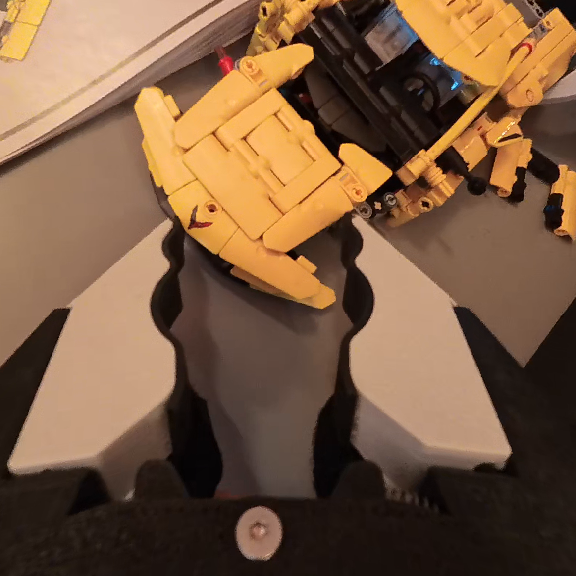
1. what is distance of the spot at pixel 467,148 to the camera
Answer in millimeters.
186 millimeters from the camera.
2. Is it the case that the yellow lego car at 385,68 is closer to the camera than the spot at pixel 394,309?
nope
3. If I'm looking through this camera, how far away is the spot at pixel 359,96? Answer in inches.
6.4 inches, roughly.
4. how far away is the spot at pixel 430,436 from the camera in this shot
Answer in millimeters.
The spot at pixel 430,436 sits about 68 millimeters away.
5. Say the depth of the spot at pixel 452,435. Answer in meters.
That's 0.069 meters.
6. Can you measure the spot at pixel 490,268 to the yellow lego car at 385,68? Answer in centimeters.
About 12.5 centimeters apart.
